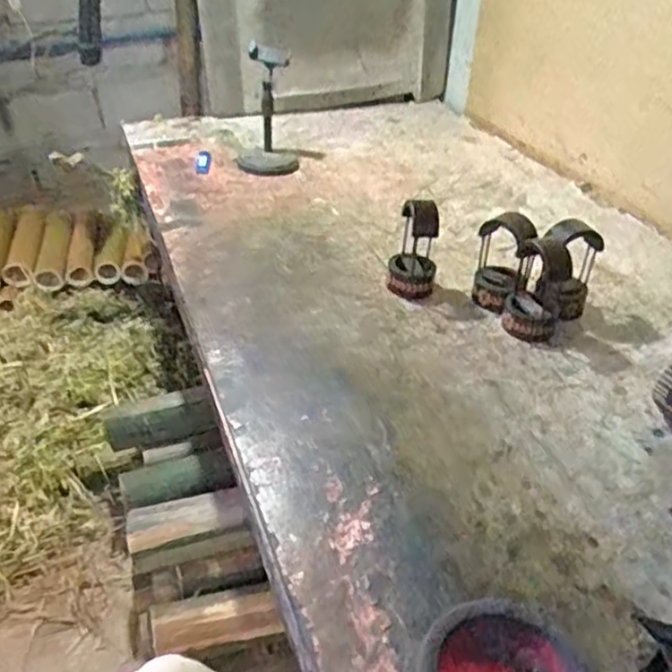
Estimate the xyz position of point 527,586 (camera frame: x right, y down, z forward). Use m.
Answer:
(0.154, 0.202, 0.545)

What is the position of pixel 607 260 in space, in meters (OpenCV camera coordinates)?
(0.398, -0.111, 0.993)

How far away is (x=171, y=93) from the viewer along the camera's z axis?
225.0cm

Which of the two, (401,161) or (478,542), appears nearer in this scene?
(478,542)

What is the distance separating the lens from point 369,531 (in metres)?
0.59

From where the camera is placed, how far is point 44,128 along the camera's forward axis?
2.13m

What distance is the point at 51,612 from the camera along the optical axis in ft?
3.63

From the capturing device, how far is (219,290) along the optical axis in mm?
898

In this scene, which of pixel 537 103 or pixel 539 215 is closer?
pixel 539 215

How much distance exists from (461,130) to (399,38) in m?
0.28

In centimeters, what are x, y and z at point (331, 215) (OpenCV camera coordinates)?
(-0.8, -19.1, 107.3)

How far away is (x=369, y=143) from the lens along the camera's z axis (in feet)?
4.45

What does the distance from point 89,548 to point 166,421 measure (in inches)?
10.70

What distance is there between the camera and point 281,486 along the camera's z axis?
0.63m

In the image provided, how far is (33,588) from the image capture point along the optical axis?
113.0 centimetres

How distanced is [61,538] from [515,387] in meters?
0.87

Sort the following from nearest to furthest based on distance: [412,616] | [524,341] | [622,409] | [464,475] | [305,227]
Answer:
[412,616]
[464,475]
[622,409]
[524,341]
[305,227]

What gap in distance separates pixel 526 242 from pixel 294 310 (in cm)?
29.4

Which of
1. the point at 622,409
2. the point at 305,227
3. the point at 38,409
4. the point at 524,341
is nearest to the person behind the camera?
the point at 622,409

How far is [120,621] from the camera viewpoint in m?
1.08

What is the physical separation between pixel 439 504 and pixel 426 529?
3.2cm

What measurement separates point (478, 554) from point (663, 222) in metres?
0.74

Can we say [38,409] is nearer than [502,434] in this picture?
No
